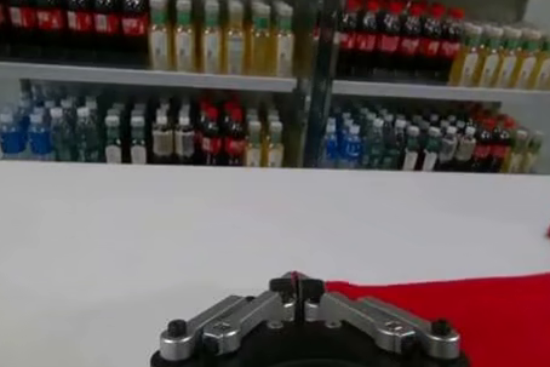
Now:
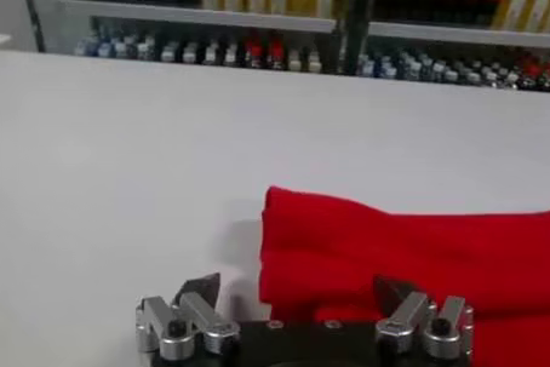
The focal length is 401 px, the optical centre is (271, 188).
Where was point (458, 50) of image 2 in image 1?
[415, 104]
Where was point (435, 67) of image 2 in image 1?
[397, 123]
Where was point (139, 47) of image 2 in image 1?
[79, 112]
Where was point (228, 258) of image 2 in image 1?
out of view
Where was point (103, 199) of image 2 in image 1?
out of view
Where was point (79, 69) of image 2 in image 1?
out of view
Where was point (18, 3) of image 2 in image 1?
out of view
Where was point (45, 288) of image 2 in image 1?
out of view
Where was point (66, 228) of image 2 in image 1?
out of view
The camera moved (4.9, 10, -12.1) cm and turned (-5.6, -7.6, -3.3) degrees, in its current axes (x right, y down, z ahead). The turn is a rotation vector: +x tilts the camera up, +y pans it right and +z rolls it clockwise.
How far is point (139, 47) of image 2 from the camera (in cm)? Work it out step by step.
Match in image 1: (79, 112)
Lens distortion: small
With the camera's turn undone = (79, 112) rotated by (5.6, 7.6, 3.3) degrees = (143, 66)
Shift in y = 66 − 47 = 19 px
Pixels from centre = 66 − 188 = -122 px
Depth = (focal length × move down − pixels from centre × move ahead) / shift = (401 × 10 − (-122) × (-12.1)) / 19 = (4010 − 1476.2) / 19 = 2533.8 / 19 = 133.4 cm
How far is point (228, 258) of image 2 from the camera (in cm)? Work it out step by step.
Match in image 1: out of view, so can't triangulate
Depth ≈ 27.6 cm
